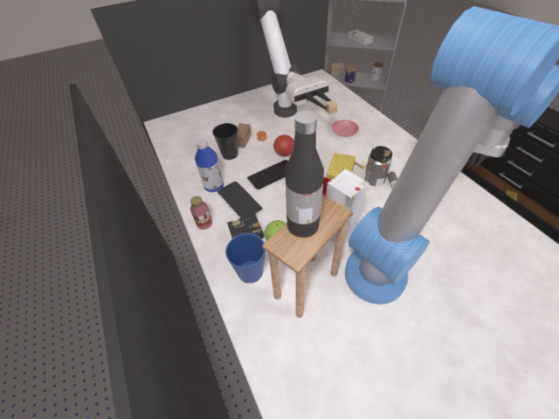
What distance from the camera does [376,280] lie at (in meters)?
0.681

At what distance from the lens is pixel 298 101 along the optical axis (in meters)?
1.019

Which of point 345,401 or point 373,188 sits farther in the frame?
point 373,188

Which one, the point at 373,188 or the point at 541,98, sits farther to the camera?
the point at 373,188

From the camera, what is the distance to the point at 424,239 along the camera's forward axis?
58.9 centimetres

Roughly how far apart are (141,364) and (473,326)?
0.672m

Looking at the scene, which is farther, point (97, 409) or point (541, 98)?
point (97, 409)

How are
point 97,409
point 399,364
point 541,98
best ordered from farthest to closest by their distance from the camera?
point 97,409 → point 399,364 → point 541,98

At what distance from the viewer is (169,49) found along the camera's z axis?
1.088 m

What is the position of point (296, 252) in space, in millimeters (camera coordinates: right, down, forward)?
(30, 75, 539)

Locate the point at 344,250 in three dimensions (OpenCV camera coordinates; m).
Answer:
(0.169, 0.105, 0.803)

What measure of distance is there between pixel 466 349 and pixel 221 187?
2.442 ft

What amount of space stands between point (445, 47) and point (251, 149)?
73.6cm

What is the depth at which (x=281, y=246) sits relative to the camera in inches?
21.58

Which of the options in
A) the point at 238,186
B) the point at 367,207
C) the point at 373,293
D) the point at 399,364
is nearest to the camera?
the point at 399,364

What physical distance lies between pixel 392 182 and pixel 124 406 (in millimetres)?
819

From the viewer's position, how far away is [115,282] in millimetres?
590

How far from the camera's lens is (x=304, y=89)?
1.001 metres

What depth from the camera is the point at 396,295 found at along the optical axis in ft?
2.247

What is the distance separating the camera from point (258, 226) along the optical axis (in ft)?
2.722

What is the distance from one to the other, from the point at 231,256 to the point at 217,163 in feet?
0.996

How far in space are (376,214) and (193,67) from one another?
3.048ft

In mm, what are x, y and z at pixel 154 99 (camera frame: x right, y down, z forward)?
(-478, -421, 1179)
